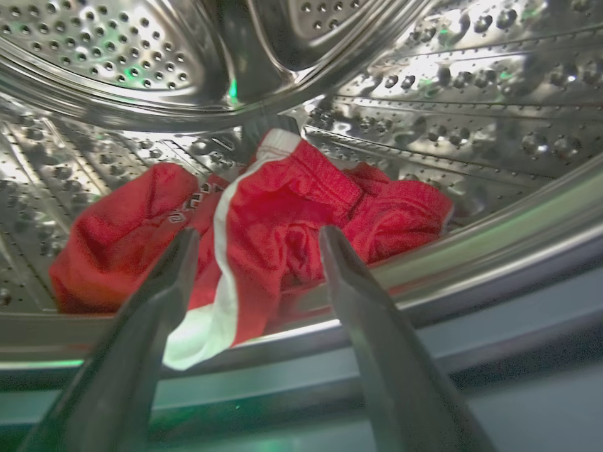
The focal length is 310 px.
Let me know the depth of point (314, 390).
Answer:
4.8 inches
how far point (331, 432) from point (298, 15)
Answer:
13.3 inches
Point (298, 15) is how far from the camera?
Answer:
11.7 inches
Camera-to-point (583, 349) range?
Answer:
3.8 inches
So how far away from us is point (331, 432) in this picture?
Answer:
4.5 inches
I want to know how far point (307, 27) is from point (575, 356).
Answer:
13.0 inches
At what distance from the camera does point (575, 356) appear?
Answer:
3.8 inches
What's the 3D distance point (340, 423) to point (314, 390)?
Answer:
0.6 inches
